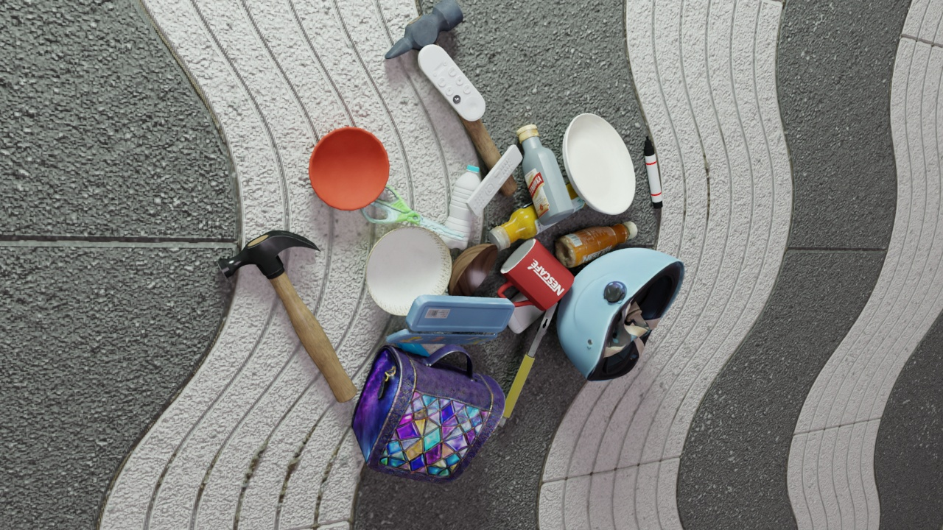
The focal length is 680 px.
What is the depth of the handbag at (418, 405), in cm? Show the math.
Endpoints: (354, 413), (502, 413)
Real span ~ 24.4 cm
Apparent span = 502 - 354 = 148 px
Depth = focal length * real span / apparent span = 680 * 24.4 / 148 = 112.1 cm
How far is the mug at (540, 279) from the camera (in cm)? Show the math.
Endpoints: (545, 248), (498, 296)
Real span ~ 11.6 cm
Apparent span = sqrt((545 - 498)**2 + (296 - 248)**2) = 67 px
Depth = focal length * real span / apparent span = 680 * 11.6 / 67 = 117.7 cm
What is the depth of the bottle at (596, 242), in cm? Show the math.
Endpoints: (556, 256), (636, 226)
Real span ~ 15.8 cm
Apparent span = sqrt((636 - 556)**2 + (256 - 226)**2) = 85 px
Depth = focal length * real span / apparent span = 680 * 15.8 / 85 = 126.4 cm
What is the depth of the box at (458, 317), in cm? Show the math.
Endpoints: (386, 340), (514, 306)
Real span ~ 21.7 cm
Apparent span = sqrt((514 - 386)**2 + (340 - 306)**2) = 132 px
Depth = focal length * real span / apparent span = 680 * 21.7 / 132 = 111.8 cm
